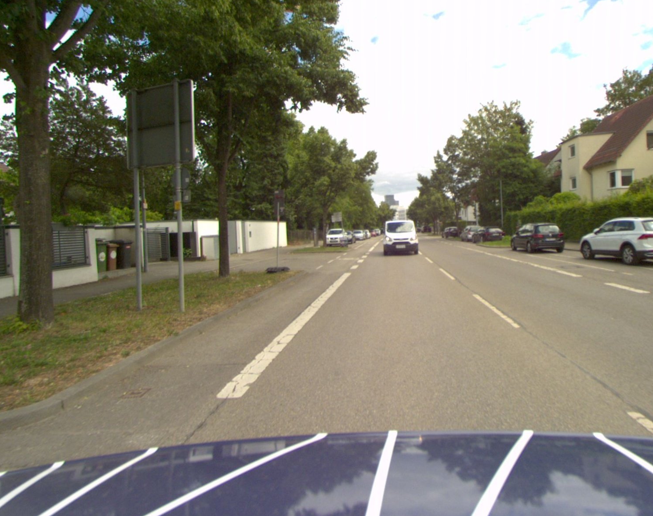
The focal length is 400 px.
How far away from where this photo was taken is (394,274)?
14135 mm

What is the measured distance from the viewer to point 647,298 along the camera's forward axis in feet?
24.6

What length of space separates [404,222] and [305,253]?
7.45 m

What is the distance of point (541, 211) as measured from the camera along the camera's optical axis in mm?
29295

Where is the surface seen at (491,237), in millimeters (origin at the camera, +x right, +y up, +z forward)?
(13401, 1654, 30461)

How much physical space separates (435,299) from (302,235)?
110ft

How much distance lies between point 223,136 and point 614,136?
32.1 m

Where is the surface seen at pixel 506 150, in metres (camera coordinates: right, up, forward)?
(18.50, 10.91, 37.77)

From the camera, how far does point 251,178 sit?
1592 inches

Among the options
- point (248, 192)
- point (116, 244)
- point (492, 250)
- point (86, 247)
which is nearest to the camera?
point (86, 247)

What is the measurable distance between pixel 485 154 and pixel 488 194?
315 inches

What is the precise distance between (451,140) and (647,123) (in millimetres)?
20868

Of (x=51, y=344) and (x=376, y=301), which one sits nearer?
(x=51, y=344)

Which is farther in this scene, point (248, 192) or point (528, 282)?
point (248, 192)

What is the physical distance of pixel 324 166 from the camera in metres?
28.8

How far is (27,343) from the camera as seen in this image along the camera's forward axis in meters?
6.30

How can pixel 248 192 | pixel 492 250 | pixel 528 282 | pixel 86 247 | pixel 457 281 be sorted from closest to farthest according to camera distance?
pixel 528 282 < pixel 457 281 < pixel 86 247 < pixel 492 250 < pixel 248 192

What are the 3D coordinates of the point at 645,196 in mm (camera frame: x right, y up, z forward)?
(15072, 2857, 16461)

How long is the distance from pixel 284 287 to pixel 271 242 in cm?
2286

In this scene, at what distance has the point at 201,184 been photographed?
41315 mm

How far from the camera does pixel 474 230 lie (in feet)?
119

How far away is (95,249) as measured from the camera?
1410 centimetres
